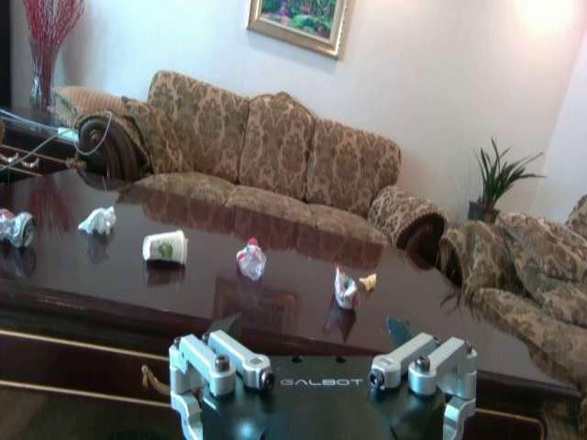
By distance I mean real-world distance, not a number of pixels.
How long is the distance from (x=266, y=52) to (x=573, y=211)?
226.8cm

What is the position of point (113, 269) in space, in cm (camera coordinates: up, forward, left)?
(-7.9, 69.2, 43.0)

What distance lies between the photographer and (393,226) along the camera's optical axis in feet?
6.44

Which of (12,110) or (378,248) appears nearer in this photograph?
(378,248)

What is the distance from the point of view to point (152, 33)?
7.860 ft

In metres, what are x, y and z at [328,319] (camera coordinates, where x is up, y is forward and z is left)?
(-0.178, 0.739, -0.080)

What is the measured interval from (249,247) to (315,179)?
5.041 feet

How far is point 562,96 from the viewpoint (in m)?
2.78

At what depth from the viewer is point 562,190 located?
8.852ft

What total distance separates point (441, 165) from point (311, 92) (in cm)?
132.5

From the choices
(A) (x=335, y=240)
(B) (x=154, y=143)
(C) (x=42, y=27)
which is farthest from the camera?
(C) (x=42, y=27)

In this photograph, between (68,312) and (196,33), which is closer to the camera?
(68,312)

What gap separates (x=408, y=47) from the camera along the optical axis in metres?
2.59

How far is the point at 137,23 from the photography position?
2.37 meters

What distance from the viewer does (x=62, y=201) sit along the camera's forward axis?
964 mm

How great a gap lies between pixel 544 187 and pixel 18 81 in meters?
4.67

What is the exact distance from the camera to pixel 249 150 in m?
2.31

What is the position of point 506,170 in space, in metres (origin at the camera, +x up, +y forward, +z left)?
(0.343, 2.547, -1.808)

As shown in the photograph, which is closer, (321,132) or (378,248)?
(378,248)

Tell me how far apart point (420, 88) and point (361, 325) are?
7.864 ft

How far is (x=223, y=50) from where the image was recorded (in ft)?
8.09

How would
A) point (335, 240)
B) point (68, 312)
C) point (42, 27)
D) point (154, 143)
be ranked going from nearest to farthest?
point (68, 312)
point (335, 240)
point (154, 143)
point (42, 27)

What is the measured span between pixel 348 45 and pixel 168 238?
2273 mm
